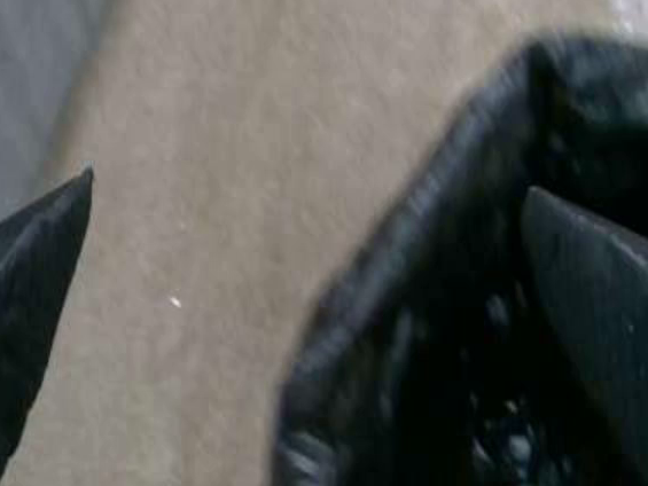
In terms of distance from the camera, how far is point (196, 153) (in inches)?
19.86

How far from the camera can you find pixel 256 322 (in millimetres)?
462

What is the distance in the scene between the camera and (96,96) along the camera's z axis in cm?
52.3

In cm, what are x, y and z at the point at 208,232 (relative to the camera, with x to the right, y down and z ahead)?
(-10.3, -0.7, 48.4)

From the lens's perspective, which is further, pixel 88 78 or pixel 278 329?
pixel 88 78

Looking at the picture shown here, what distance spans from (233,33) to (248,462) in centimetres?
30.3

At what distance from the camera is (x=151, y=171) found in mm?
500

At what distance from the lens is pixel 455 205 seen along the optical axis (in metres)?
0.18

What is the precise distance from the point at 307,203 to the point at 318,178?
0.02 metres

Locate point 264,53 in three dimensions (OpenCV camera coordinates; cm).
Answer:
(-5.9, -13.8, 53.4)

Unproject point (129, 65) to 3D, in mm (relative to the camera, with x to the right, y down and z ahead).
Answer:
(-194, -132, 532)

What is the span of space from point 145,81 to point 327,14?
0.19 m

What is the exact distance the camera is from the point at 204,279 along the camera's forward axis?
47.2 cm

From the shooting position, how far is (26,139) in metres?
0.44

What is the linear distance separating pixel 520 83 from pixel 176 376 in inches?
13.63

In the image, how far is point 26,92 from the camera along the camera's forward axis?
0.43 metres

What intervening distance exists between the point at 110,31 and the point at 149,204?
15.7 centimetres

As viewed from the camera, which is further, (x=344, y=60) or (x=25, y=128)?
(x=344, y=60)

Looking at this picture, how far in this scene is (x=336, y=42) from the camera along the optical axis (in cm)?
53.7

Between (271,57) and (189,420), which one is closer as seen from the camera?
(189,420)

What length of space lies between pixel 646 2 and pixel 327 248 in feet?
1.16
